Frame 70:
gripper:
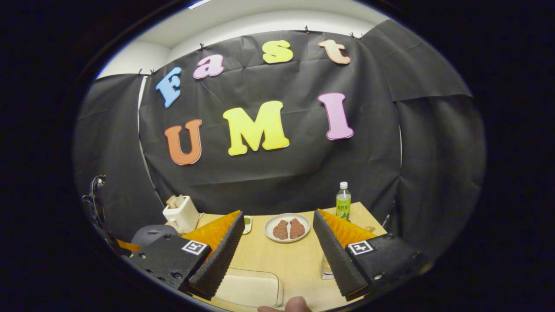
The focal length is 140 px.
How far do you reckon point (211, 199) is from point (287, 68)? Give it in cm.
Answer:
Around 105.1 centimeters, point to point.
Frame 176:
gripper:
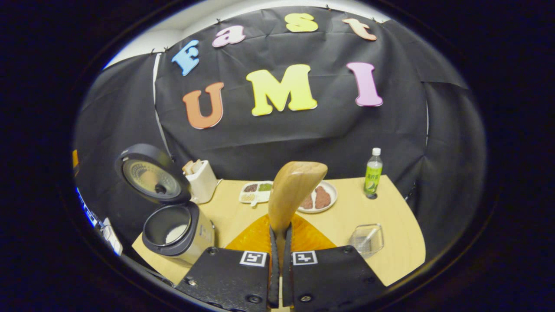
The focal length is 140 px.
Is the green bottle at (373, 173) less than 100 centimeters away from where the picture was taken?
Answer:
yes
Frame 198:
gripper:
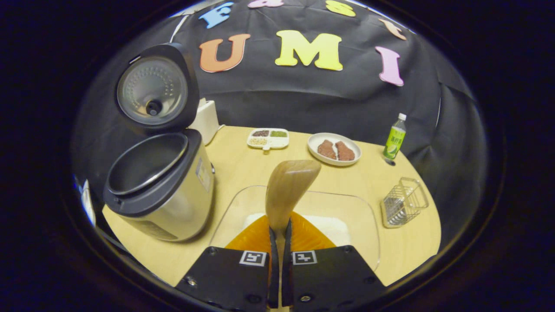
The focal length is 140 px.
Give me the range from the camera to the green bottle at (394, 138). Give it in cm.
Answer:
Somewhere near 36.9 centimeters.
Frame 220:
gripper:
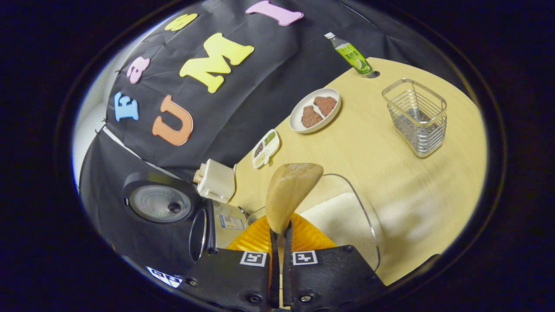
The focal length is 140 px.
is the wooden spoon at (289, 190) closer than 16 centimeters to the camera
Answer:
yes
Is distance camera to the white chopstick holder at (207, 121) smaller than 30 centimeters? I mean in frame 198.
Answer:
no
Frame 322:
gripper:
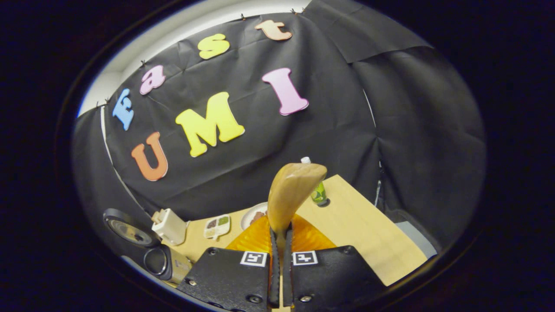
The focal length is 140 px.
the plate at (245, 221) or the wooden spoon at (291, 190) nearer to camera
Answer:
Going with the wooden spoon.
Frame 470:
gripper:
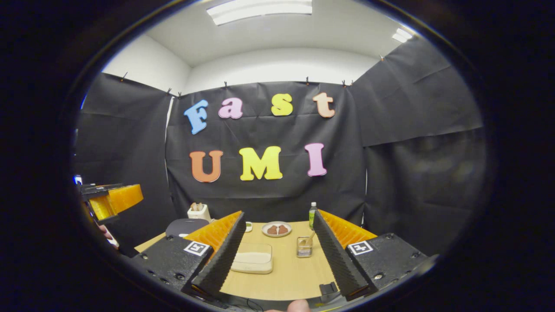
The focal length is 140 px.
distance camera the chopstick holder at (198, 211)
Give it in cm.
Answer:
77.0 centimeters from the camera.
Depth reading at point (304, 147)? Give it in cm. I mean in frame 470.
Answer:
Point (304, 147) sits about 114.7 centimeters away.
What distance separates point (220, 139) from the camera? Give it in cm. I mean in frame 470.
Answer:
Approximately 112.1 centimeters.
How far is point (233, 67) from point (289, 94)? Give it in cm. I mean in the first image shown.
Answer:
Somewhere around 42.6 centimeters.
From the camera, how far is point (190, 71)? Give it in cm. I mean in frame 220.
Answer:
Point (190, 71) sits about 45.9 centimeters away.
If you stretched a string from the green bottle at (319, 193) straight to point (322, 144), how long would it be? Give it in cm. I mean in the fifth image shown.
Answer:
About 36.3 centimeters apart.
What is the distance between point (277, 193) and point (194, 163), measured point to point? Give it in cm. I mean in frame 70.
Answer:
Roughly 55.3 centimeters in a straight line.
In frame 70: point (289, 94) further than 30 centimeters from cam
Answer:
yes
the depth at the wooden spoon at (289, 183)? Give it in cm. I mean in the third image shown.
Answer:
I'd estimate 8.8 centimeters.
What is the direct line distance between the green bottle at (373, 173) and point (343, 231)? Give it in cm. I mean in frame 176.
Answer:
They're about 25.5 centimeters apart.
